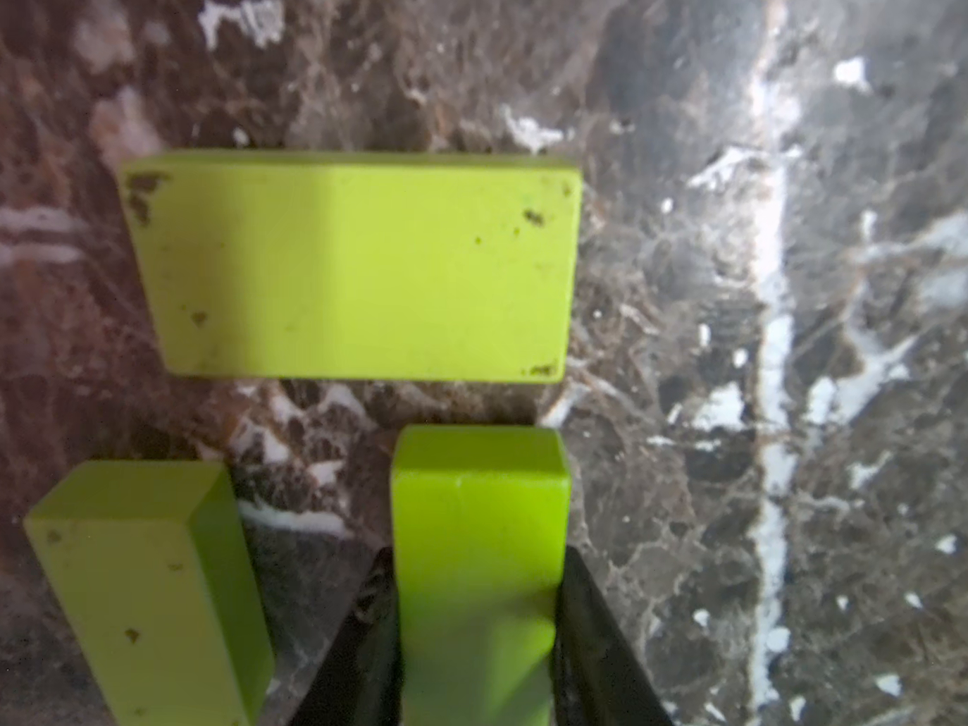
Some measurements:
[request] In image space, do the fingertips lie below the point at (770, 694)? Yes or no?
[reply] No.
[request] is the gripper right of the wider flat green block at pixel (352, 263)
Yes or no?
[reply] Yes.
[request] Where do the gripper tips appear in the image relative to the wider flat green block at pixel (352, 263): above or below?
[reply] The gripper tips appear below the wider flat green block at pixel (352, 263) in the image.
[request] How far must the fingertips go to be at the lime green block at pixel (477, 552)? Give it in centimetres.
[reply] That's about 2.2 cm.
